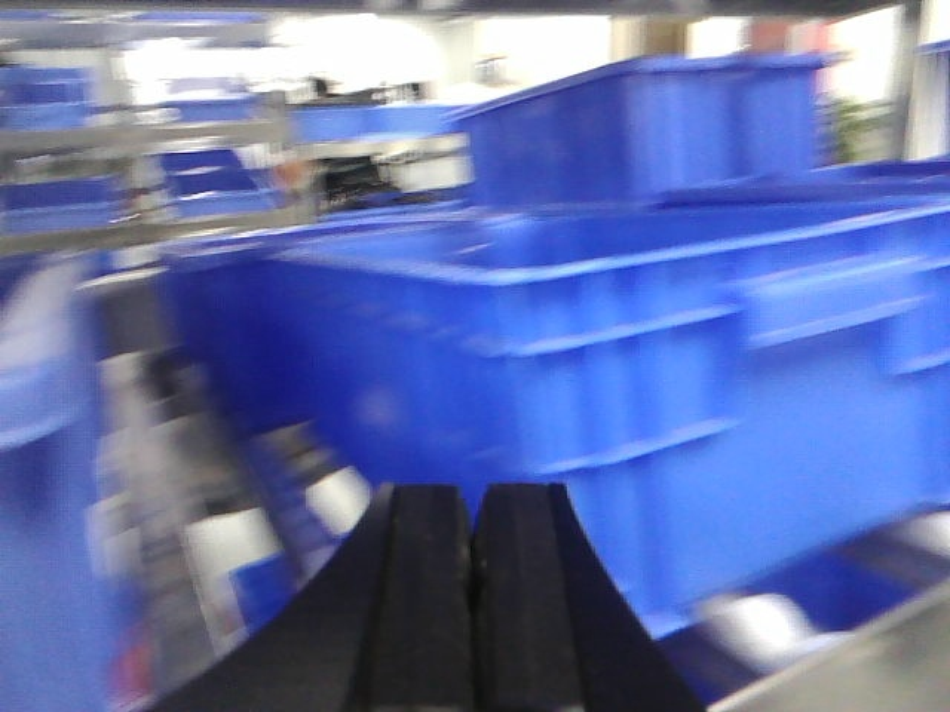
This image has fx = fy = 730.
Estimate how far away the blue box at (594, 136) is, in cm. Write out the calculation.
Real span ≈ 44.3 cm
Endpoints: (472, 157), (814, 99)
Span in the image = √((814 − 472)² + (157 − 99)²) = 347 px
Distance = focal length × real span / span in the image = 730 × 44.3 / 347 = 93.2 cm
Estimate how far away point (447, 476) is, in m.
0.361
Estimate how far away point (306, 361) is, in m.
0.571
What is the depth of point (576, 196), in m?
0.931
